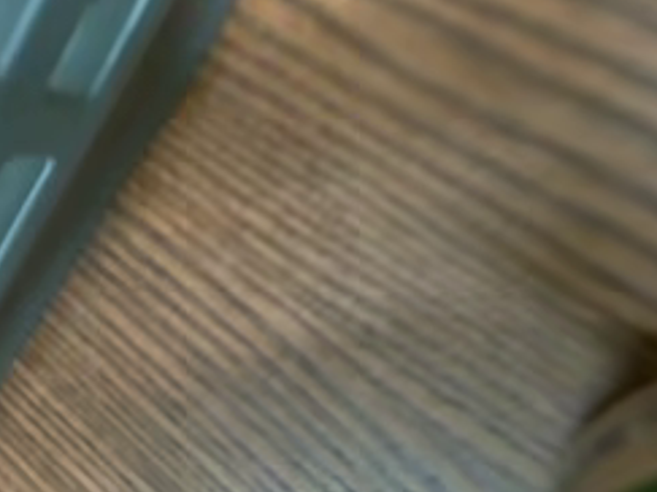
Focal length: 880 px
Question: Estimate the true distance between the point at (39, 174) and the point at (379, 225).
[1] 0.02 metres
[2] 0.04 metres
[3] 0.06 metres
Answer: [3]

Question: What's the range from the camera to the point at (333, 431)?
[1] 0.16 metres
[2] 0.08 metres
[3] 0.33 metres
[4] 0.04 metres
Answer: [1]

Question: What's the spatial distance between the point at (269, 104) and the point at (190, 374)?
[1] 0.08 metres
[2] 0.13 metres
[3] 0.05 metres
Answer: [3]

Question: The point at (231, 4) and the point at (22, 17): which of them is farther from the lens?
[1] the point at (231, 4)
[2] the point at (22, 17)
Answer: [1]

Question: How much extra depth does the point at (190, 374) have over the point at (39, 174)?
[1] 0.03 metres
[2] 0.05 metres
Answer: [2]

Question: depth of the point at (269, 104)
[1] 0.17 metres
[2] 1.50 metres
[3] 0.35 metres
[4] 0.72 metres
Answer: [1]

